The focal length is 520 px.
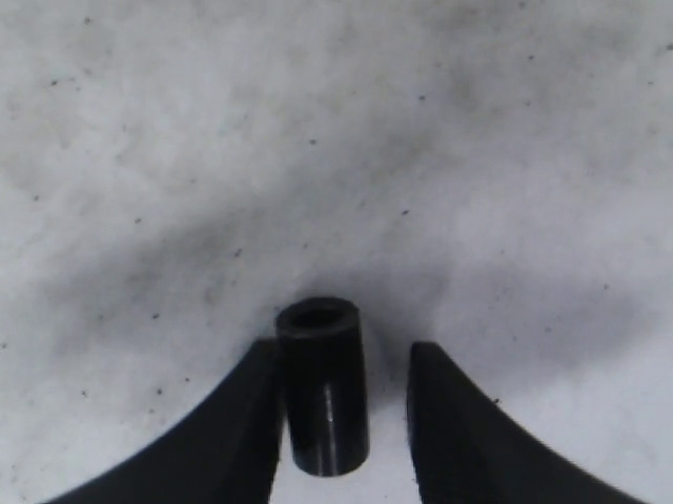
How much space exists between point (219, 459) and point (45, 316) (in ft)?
0.19

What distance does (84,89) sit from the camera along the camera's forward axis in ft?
0.33

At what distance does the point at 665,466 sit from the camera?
0.486 ft

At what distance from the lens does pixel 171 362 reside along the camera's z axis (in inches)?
4.67

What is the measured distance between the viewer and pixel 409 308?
12.3cm

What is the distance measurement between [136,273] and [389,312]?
0.06 m

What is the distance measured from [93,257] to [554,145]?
0.10 m

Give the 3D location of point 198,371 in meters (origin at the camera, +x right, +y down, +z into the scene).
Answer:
(-0.032, 0.033, 0.120)

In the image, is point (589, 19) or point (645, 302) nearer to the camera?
point (589, 19)

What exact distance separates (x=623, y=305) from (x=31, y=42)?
0.465 feet

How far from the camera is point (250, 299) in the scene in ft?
0.38

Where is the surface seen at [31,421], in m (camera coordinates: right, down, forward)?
(-0.069, 0.043, 0.118)

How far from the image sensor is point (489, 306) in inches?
4.93

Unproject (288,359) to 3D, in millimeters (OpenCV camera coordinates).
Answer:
(-10, 27, 106)

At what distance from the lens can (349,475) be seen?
0.441 feet

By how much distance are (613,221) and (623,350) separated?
0.117ft

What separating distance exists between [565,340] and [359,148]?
7.2cm

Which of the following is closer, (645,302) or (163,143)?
(163,143)

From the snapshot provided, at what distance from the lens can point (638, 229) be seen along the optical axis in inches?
4.89

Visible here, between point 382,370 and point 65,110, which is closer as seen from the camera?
point 65,110

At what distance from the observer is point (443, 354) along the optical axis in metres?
0.11
